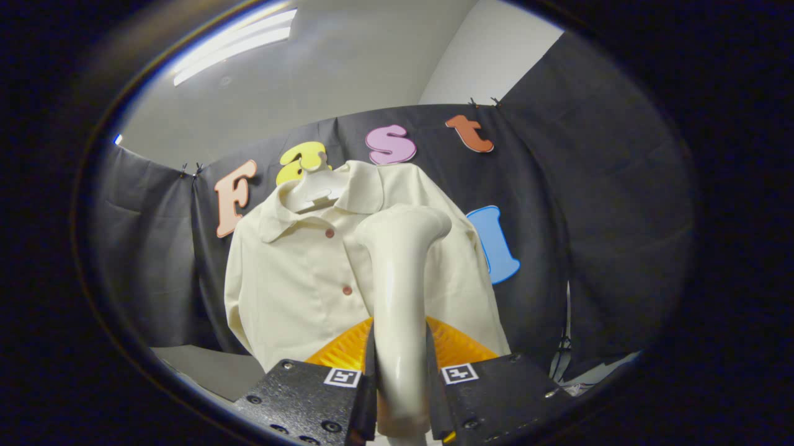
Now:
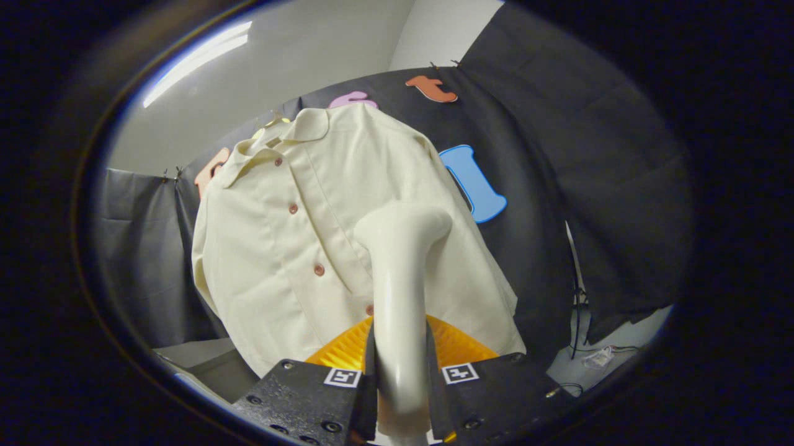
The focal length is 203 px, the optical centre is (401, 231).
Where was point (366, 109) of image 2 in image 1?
[420, 178]
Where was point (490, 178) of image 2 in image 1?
[510, 241]
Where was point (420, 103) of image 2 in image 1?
[458, 150]
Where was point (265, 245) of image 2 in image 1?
[316, 317]
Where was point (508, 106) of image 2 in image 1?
[540, 162]
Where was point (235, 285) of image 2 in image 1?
[278, 343]
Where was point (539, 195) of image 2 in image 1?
[550, 259]
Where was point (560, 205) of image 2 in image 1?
[567, 268]
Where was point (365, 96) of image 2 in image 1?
[403, 133]
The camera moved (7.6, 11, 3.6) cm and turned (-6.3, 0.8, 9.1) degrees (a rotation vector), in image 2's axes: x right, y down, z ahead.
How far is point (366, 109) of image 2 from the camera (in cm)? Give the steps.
Same point in image 1: (420, 178)
Lens distortion: too large to triangulate
Depth by eye ≈ 31.5 cm
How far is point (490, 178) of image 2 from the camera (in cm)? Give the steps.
Same point in image 1: (510, 241)
Lens distortion: too large to triangulate
Depth by eye ≈ 61.9 cm
